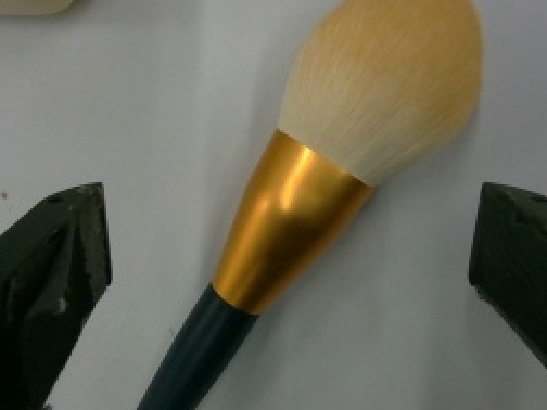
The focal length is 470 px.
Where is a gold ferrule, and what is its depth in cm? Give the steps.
Position in the image: (302, 200)
Edges: (234, 306), (325, 158)
Apparent size = √((325 − 234)² + (306 − 158)²) = 174 px
Real size ≈ 4.5 cm
Distance from the camera = focal length × real size / apparent size = 470 × 4.5 / 174 = 12.2 cm
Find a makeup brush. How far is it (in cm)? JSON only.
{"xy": [383, 85], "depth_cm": 10.8}
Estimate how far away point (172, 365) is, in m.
0.111
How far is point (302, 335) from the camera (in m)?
0.135
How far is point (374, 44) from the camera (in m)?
0.109
